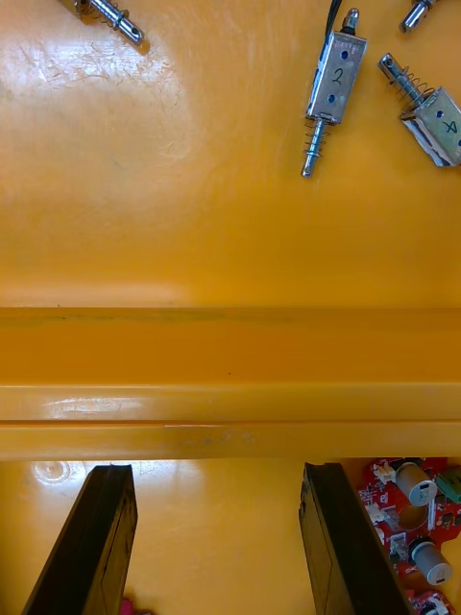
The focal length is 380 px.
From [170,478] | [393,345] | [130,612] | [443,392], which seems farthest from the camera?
[130,612]

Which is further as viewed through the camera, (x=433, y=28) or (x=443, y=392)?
(x=433, y=28)

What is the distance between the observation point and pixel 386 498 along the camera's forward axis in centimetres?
20.8

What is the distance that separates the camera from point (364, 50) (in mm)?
140

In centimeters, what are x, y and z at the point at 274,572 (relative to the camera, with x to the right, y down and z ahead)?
(3.4, 17.5, 23.8)

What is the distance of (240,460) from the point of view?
0.213 metres

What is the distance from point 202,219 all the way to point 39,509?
0.642 feet

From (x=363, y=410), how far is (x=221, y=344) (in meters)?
0.058

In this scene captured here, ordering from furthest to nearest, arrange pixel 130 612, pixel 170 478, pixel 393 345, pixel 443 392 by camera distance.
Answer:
1. pixel 130 612
2. pixel 170 478
3. pixel 393 345
4. pixel 443 392

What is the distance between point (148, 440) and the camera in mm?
132

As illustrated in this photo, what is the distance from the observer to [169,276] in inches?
7.14

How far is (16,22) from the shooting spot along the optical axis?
0.150 m

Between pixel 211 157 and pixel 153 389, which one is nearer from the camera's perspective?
pixel 153 389

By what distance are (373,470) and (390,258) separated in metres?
0.116

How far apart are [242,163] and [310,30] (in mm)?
58

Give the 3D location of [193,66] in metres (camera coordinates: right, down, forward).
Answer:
(-0.012, -0.096, 0.155)

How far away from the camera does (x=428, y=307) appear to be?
188 mm

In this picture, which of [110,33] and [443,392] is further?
[110,33]

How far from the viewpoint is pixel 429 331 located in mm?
164

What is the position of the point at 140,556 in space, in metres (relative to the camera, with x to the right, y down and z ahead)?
(-0.050, 0.161, 0.233)

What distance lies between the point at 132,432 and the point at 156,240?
0.086 m

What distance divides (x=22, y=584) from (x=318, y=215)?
285 millimetres

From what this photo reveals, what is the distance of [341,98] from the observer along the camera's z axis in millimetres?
146
